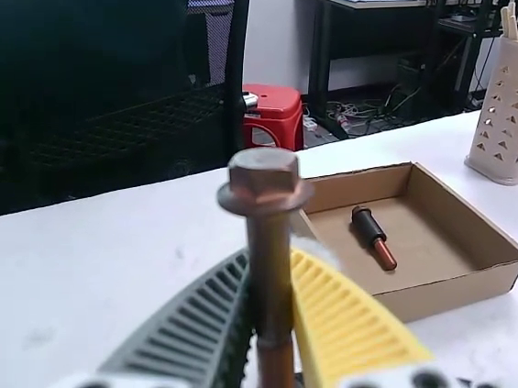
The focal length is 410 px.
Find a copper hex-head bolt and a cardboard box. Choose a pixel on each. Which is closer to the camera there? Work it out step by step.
Copper hex-head bolt: at (266, 188), depth ≈ 9.6 cm
Cardboard box: at (457, 261), depth ≈ 37.4 cm
Depths: 9.6 < 37.4
Closer: copper hex-head bolt
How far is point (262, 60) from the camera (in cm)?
232.9
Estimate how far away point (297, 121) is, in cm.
164.2
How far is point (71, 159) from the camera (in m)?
0.751
